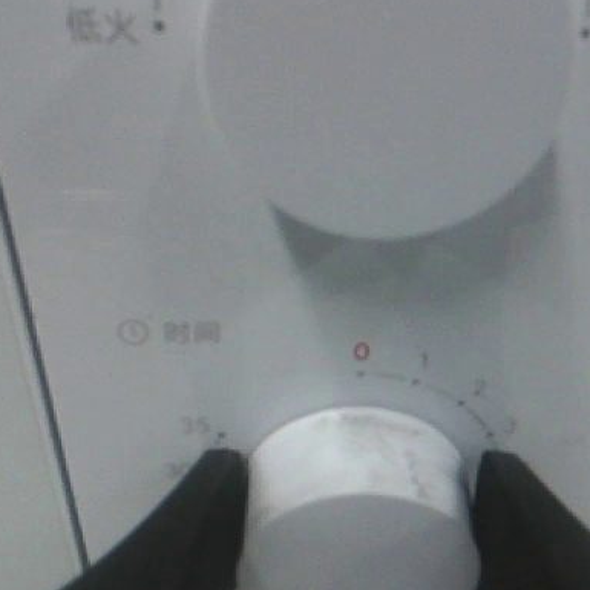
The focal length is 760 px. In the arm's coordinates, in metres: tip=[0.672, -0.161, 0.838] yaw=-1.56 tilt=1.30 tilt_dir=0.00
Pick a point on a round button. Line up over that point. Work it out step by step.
Round button: at (382, 98)
Going straight down, the gripper lands at: (358, 507)
Gap right in the image ≈ -0.002 m
Gap up in the image ≈ -0.005 m (as if seen from straight overhead; perspective puts the point's pixel above the landing spot)
Image right, in the arm's axes = (cos(yaw), sin(yaw)) = (cos(-1.56), sin(-1.56)) = (0.011, -1.000)
Image up, in the arm's axes = (-sin(yaw), cos(yaw)) = (1.000, 0.011)
Move = gap right × image right + gap up × image up = -0.002 × (0.011, -1.000) + (-0.005) × (1.000, 0.011) = (-0.005, 0.002) m
New position = tip + move = (0.672, -0.161) + (-0.005, 0.002) = (0.667, -0.159) m
Length of the move = √((-0.005)² + 0.002²) = 0.005 m
Lined up before the move (within 0.02 m)? 0.005 < 0.02, so yes
